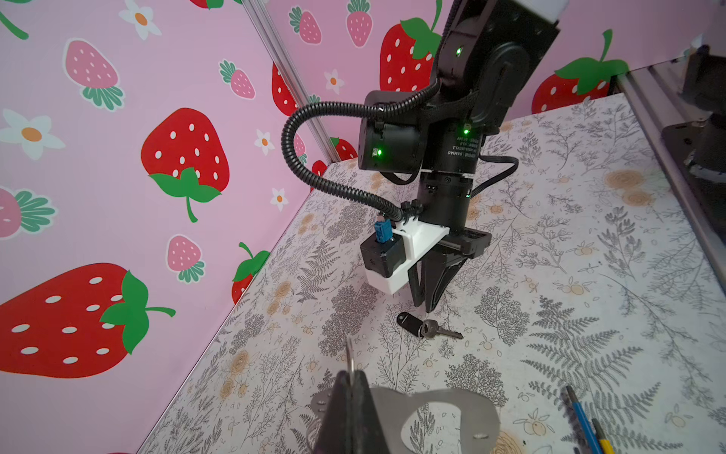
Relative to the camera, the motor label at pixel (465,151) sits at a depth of 9.9 inches.
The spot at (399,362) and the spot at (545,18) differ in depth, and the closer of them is the spot at (545,18).
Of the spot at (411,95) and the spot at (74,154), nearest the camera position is the spot at (411,95).
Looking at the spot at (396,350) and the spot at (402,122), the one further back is the spot at (396,350).
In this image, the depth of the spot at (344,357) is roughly 14.9 inches.
